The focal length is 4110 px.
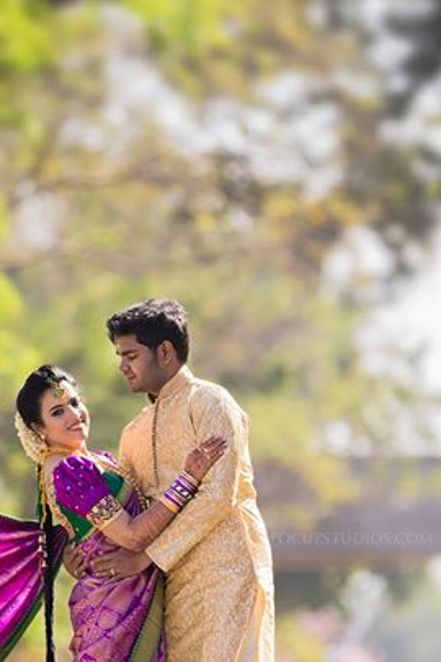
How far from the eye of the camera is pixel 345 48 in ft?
197

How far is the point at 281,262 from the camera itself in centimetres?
6437

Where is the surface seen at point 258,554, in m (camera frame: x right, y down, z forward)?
(0.13, 0.76, 13.99)

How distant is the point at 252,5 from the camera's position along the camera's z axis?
202 feet

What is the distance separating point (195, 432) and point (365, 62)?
145ft

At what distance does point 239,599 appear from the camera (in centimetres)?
1374

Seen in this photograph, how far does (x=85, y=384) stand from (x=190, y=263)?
4.91m

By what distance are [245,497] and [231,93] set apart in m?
46.3

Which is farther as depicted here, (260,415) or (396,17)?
(260,415)

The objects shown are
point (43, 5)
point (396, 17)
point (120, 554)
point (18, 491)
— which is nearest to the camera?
point (120, 554)

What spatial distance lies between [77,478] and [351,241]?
4857 centimetres

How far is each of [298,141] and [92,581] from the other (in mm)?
45141

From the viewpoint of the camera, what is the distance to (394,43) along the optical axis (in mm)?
55478

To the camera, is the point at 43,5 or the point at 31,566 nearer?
the point at 31,566

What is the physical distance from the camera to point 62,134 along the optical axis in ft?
207

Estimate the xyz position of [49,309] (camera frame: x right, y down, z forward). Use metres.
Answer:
(-3.07, -0.38, 73.80)

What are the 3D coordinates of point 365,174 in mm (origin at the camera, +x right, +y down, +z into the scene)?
(2055, -2229, 58531)

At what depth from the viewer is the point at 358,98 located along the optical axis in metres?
58.7

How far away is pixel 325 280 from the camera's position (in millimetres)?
68605

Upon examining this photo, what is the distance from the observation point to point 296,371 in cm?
7774

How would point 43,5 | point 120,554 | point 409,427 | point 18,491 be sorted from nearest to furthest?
1. point 120,554
2. point 43,5
3. point 18,491
4. point 409,427

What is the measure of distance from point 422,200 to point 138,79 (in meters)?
8.98
